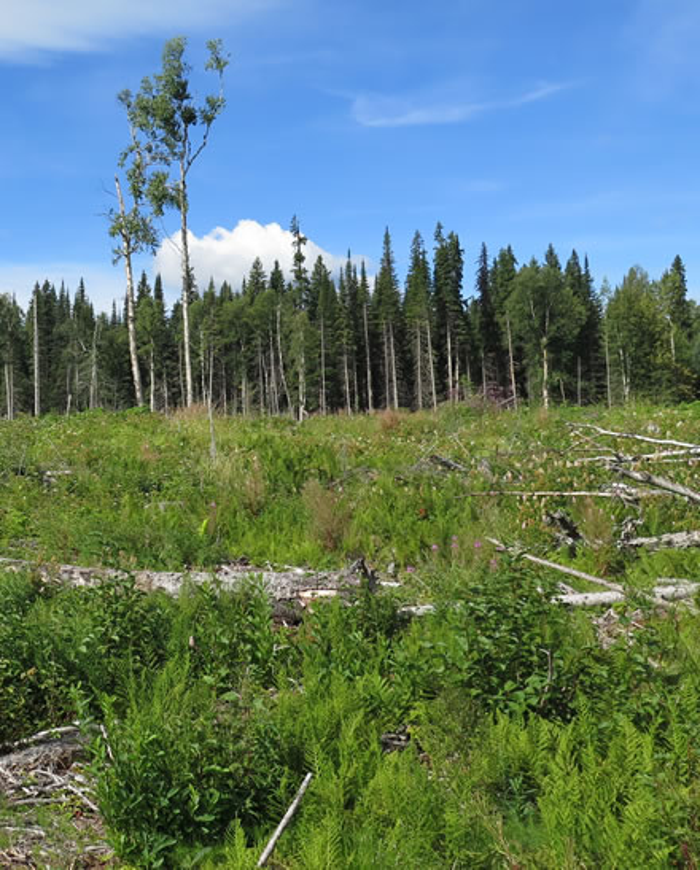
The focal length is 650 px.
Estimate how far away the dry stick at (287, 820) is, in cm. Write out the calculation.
Opposite edges: (312, 773), (257, 868)
Real size ≈ 45.9 cm
Size in the image = √((312 - 257)² + (868 - 773)²) = 110 px
Depth = focal length · real size / size in the image = 650 · 45.9 / 110 = 271.2 cm
